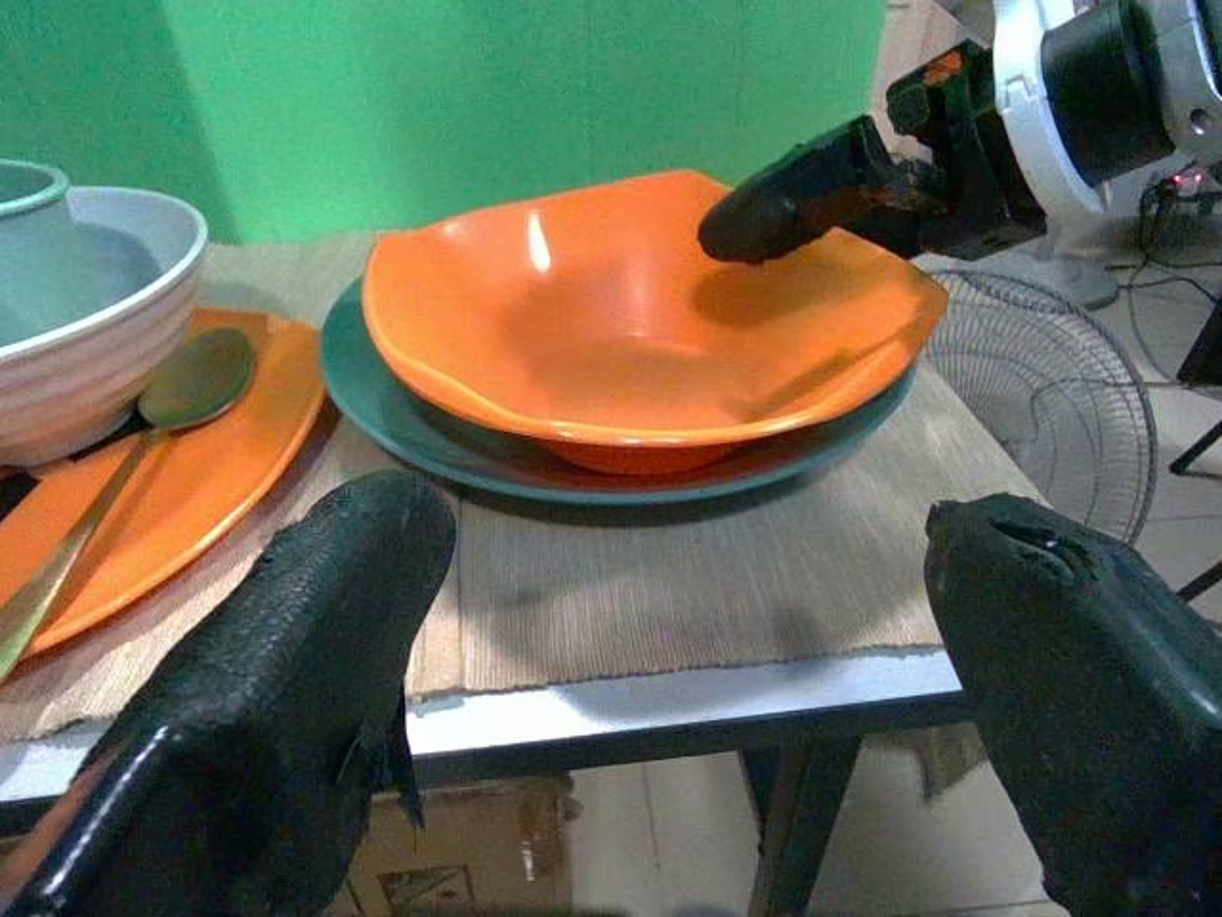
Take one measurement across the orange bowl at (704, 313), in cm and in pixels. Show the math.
Physical span ≈ 16.5 cm
Edge pixels: (399, 377), (917, 269)
Span in the image = √((917 - 399)² + (377 - 269)²) = 529 px
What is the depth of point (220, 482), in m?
0.25
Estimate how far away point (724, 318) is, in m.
0.30
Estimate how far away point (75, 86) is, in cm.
37.0
